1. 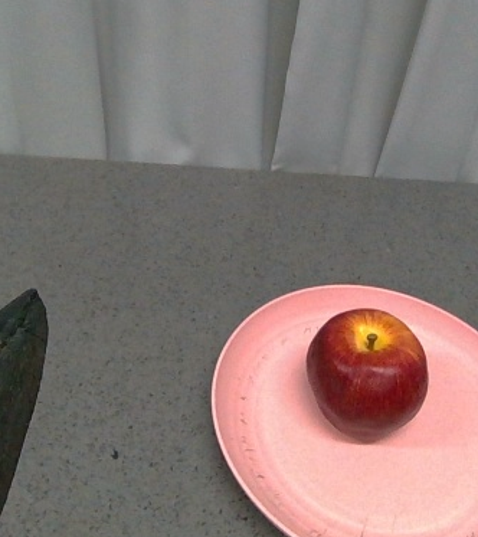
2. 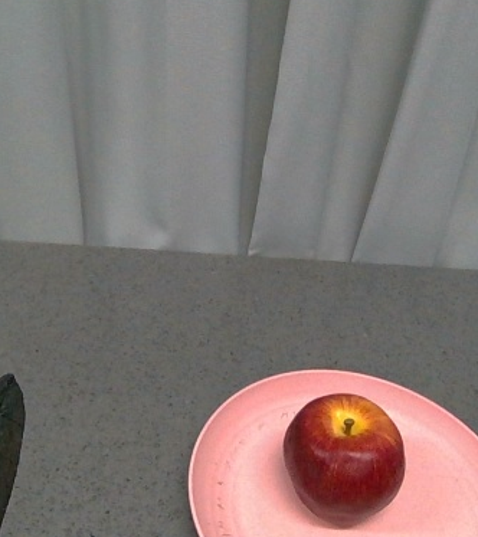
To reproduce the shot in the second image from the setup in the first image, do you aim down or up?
up
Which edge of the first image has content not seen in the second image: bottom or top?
bottom
